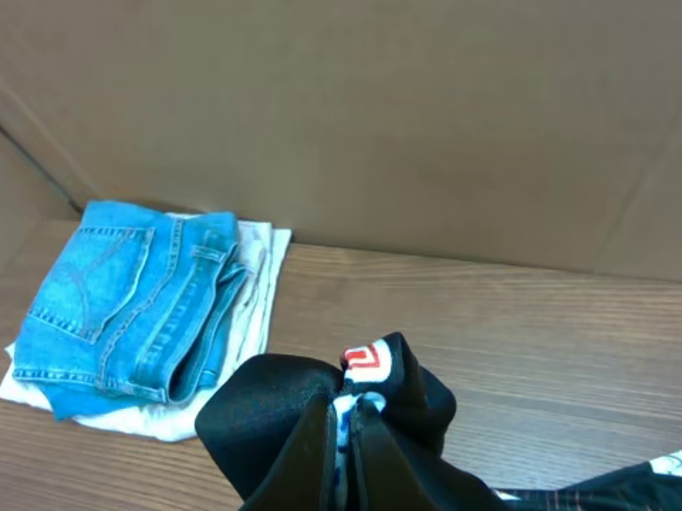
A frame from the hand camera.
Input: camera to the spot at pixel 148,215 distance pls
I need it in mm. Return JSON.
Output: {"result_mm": 549}
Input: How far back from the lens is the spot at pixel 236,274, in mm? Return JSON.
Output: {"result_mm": 523}
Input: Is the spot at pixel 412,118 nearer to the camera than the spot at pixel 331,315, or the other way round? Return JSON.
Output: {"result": "spot at pixel 412,118"}
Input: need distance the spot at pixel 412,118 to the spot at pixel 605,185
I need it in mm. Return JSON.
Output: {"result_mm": 190}
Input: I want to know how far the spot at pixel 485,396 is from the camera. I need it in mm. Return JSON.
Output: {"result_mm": 469}
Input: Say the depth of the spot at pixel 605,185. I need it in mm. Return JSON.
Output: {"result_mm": 422}
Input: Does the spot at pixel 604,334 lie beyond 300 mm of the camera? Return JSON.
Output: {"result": true}
